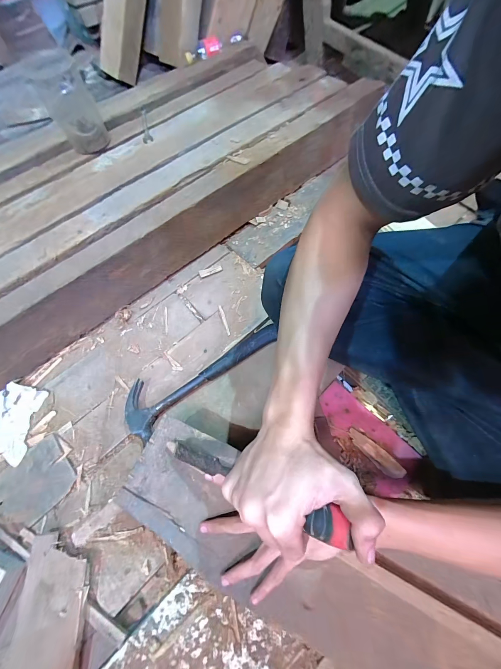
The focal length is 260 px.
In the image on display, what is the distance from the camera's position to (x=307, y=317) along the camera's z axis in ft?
0.878

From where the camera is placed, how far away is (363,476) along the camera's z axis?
425 millimetres

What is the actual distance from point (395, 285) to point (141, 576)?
1.801 feet

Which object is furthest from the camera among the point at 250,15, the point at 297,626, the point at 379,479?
the point at 250,15

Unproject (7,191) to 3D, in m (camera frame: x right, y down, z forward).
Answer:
(-0.566, -0.332, 0.608)

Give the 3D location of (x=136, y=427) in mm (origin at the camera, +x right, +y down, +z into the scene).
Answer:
(-193, 159, 445)

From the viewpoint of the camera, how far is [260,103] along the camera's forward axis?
689 mm

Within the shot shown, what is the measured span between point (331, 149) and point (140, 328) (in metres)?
0.701

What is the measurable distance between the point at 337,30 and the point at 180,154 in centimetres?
64.8

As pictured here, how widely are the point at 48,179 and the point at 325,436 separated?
833 millimetres

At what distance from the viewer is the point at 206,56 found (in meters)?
0.883

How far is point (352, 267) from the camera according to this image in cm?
27.3

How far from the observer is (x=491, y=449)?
315 mm

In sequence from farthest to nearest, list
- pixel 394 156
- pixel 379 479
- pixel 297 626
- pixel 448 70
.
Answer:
pixel 379 479 → pixel 297 626 → pixel 394 156 → pixel 448 70

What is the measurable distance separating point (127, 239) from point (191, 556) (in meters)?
0.516

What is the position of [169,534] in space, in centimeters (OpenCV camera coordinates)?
(-10.1, 24.9, 32.6)

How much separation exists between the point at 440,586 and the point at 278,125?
2.923 ft

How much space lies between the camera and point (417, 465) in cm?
43.0

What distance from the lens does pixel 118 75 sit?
113.9 cm

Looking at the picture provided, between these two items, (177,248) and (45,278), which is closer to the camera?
(45,278)

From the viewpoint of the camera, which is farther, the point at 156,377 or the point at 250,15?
the point at 250,15

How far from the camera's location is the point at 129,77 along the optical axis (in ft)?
3.757

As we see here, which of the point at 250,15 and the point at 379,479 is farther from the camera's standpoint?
the point at 250,15
